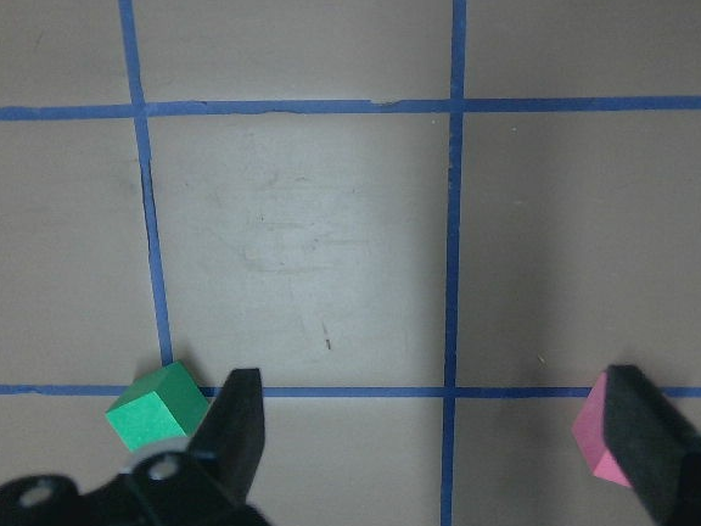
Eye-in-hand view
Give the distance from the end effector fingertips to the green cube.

approx 13.5 inches

